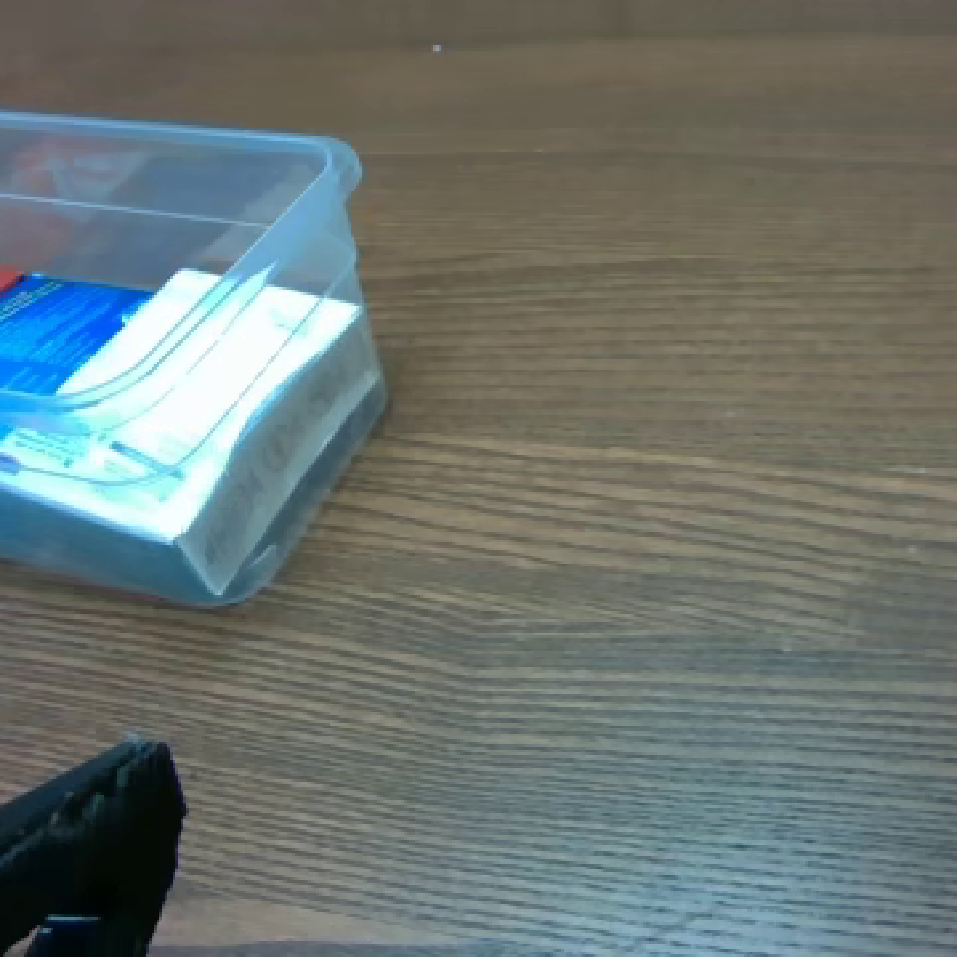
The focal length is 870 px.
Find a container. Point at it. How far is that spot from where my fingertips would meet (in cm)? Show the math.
Where the fingertips would meet: pixel (575, 791), depth ≈ 9.5 cm
Container: pixel (307, 198), depth ≈ 25.6 cm
Ahead = object depth - fingertip depth = 25.6 - 9.5 = 16.1 cm
Right of the fingertips ≈ -8.0 cm
Down from the fingertips ≈ -11.7 cm
Straight-line distance = sqrt(ahead^2 + right^2 + down^2) = sqrt(16.1^2 + (-8.0)^2 + (-11.7)^2) = 21.4 cm
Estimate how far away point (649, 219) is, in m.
0.403
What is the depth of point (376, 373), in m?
0.312
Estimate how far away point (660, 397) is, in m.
0.319
